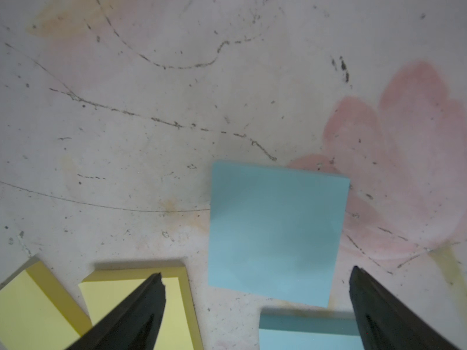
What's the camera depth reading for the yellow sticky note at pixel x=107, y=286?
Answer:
about 14.0 cm
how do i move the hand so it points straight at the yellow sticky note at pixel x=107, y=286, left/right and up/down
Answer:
left by 10.6 cm and down by 4.3 cm
